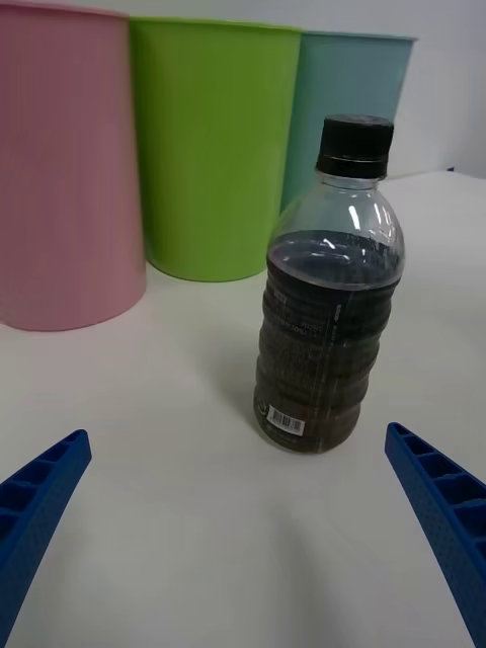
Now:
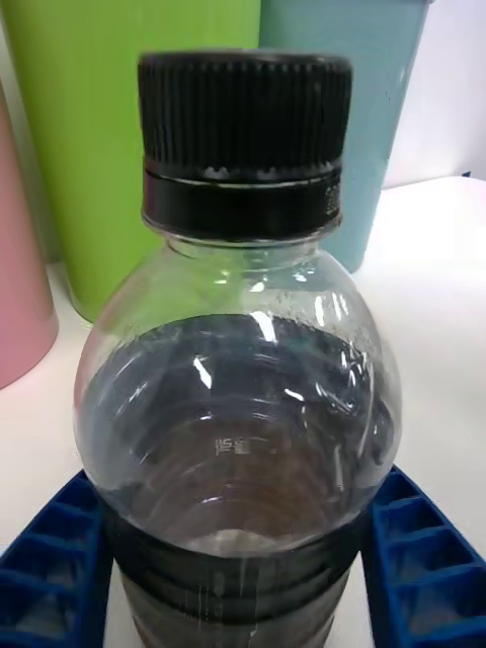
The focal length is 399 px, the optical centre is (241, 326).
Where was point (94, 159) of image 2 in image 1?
[189, 156]
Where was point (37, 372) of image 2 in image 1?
[141, 306]
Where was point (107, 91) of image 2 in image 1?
[204, 111]
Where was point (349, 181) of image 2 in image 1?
hidden
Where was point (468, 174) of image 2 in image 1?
[452, 169]
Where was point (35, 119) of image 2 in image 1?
[150, 129]
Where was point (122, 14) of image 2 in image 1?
[219, 65]
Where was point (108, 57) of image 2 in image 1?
[208, 90]
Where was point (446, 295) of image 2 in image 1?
[430, 259]
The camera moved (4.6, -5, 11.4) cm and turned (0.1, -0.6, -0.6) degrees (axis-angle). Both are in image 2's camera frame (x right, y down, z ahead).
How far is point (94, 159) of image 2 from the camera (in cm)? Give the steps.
In image 1: (189, 156)
Lens distortion: small
With the camera's turn undone = (189, 156) rotated by (-0.1, 0.6, 0.6) degrees = (195, 157)
Disparity in x = 195 - 94 = 101 px
Pixels from centre = 195 - 241 = -46 px
Depth = (focal length × move right - pixels from centre × move ahead) / disparity = (399 × 4.6 - (-46) × 11.4) / 101 = (1835.4 - (-524.4)) / 101 = 2359.8 / 101 = 23.4 cm
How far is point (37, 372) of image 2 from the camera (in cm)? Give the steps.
In image 1: (141, 306)
Lens distortion: small
With the camera's turn undone = (141, 306) rotated by (-0.1, 0.6, 0.6) degrees = (146, 306)
Disparity in x = 146 - 37 = 109 px
Pixels from centre = 146 - 241 = -95 px
Depth = (focal length × move right - pixels from centre × move ahead) / disparity = (399 × 4.6 - (-95) × 11.4) / 109 = (1835.4 - (-1083)) / 109 = 2918.4 / 109 = 26.8 cm
